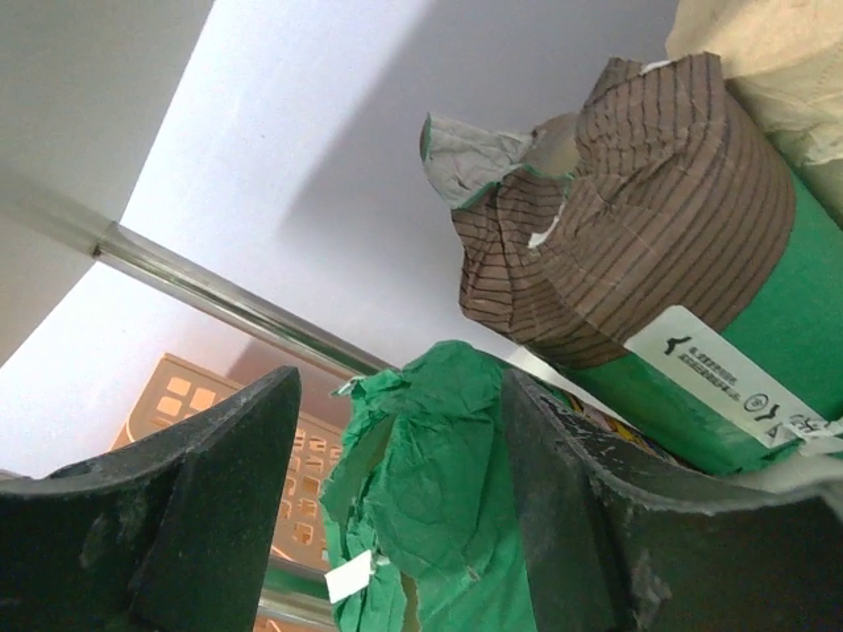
[request] does the gripper need to shift right to line up with the silver shelf leg
Yes or no?
[reply] No
[request] Still short of the silver shelf leg after the jaws advance 250 mm straight ahead? Yes or no?
[reply] No
[request] Give the horizontal offset in the image from the fingertips to the green-wrapped paper towel roll. Roughly is fine.
[reply] 3 mm to the right
[request] What is the distance between the camera and the green-wrapped paper towel roll? Roughly is fine.
[reply] Approximately 154 mm
